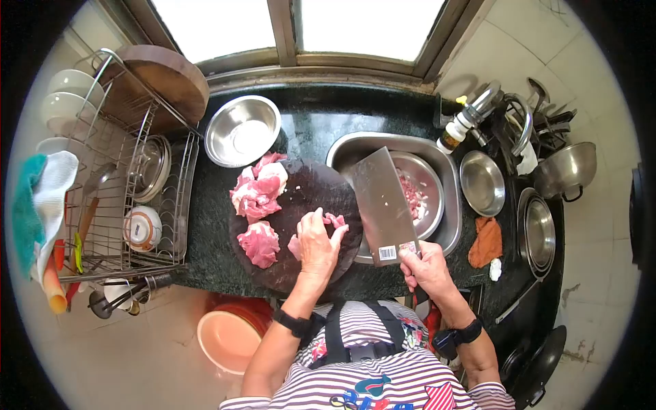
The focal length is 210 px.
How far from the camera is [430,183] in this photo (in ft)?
2.300

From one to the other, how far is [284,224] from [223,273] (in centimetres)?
21.6

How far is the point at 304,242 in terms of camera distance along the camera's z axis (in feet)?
1.255

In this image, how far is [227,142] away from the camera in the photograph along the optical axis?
1.682ft

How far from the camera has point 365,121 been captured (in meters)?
0.543

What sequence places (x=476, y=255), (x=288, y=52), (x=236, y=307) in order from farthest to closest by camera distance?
1. (x=236, y=307)
2. (x=476, y=255)
3. (x=288, y=52)

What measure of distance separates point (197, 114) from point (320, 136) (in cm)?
33.5

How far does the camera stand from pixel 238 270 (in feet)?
1.584

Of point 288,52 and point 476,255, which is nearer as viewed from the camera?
point 288,52

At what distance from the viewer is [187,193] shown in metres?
0.475

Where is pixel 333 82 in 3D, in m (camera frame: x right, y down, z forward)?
(0.018, -0.357, 0.478)

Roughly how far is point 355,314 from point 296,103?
0.555 m

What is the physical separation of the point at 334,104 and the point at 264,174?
0.284 m

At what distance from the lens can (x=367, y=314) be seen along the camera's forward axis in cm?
37.8

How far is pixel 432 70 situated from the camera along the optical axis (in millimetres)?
425

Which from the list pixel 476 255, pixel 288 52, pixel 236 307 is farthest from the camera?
pixel 236 307

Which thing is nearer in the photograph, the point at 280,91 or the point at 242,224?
the point at 242,224

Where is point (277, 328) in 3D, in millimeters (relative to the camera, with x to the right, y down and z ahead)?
(-81, 188, 308)

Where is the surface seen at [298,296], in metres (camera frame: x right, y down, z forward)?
(-0.047, 0.135, 0.335)

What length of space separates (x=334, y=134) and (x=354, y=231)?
26.5cm

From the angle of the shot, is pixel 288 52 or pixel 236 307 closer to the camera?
pixel 288 52

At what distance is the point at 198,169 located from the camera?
0.513m

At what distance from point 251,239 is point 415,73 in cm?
59.7
